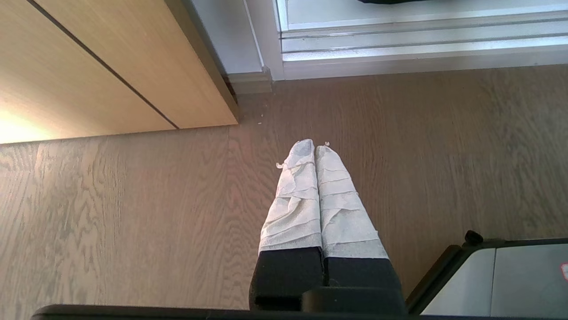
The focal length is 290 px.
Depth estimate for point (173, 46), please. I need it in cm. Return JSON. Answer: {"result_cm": 43.6}
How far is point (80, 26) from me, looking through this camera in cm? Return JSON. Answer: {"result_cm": 39.0}
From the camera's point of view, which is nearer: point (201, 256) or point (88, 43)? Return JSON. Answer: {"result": "point (88, 43)"}
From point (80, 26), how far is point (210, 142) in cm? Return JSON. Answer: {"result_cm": 37.5}
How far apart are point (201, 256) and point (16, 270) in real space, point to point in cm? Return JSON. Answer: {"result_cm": 45.7}
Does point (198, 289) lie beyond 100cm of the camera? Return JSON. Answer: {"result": false}
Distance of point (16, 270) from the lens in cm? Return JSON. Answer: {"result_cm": 68.6}
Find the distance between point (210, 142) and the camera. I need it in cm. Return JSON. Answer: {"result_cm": 72.9}
